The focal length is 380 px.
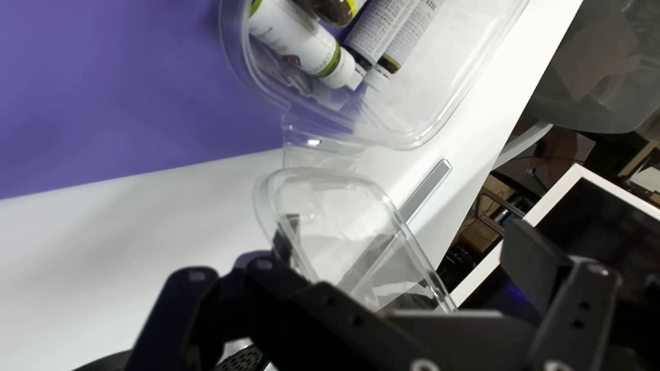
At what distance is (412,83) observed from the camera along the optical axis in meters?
0.318

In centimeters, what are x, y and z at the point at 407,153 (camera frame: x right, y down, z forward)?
(7.9, -3.5, 39.5)

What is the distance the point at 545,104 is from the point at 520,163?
2322mm

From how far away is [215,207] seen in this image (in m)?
0.255

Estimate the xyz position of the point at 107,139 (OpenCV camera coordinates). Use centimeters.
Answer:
(-10.6, -2.3, 17.9)

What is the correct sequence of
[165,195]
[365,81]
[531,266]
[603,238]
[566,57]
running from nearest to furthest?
[531,266]
[165,195]
[365,81]
[603,238]
[566,57]

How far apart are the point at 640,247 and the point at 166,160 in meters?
0.487

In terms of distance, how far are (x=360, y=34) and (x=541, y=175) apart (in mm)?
3032

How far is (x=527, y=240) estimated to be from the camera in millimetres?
140

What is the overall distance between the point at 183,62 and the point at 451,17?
0.712ft

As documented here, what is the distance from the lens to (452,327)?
0.303 feet

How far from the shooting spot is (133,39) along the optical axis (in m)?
0.162

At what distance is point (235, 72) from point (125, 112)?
5.8 cm

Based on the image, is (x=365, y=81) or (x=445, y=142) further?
(x=445, y=142)

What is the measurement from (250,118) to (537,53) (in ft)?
1.308

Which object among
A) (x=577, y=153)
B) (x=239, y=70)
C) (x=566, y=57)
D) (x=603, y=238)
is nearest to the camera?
(x=239, y=70)

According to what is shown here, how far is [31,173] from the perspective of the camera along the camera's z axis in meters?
0.166

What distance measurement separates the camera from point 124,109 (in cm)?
17.6

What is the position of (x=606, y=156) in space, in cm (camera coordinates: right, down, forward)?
(174.8, -19.9, 241.4)

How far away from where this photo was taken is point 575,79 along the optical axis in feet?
2.454

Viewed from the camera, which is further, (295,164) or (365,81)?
(295,164)

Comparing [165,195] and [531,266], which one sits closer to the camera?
[531,266]

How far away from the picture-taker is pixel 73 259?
8.11 inches
